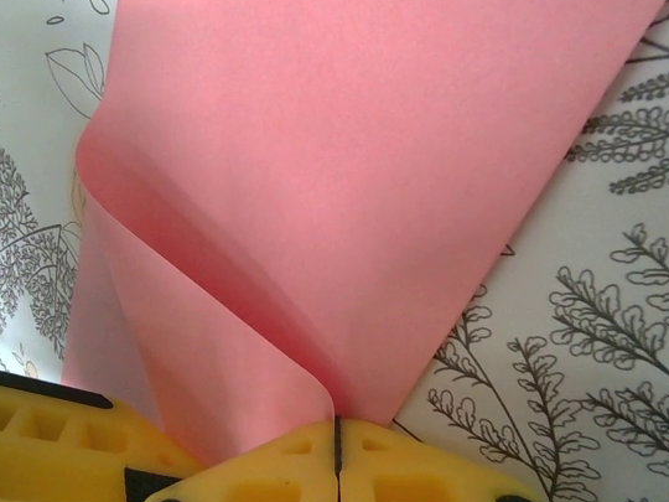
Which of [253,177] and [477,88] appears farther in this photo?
[253,177]

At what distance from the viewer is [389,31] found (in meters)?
0.071

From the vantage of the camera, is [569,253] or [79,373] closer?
[569,253]

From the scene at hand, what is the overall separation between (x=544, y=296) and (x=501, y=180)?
1.8 centimetres

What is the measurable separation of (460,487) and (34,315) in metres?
0.153

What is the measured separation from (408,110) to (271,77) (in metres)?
0.027

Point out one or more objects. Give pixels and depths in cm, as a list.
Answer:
- paper (366, 172): 7.8 cm

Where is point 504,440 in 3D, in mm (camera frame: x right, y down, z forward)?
(27, 30, 77)

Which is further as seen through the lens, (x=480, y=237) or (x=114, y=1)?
(x=114, y=1)

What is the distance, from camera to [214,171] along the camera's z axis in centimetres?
9.7

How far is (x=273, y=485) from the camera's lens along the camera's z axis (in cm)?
6.9

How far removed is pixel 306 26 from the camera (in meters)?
0.079

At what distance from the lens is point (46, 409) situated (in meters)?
0.106

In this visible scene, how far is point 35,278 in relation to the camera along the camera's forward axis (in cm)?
15.4

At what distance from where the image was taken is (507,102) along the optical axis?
0.213 feet

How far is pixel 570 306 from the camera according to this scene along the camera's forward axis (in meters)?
0.067

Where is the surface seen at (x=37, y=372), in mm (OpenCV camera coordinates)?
(-106, 43, 169)
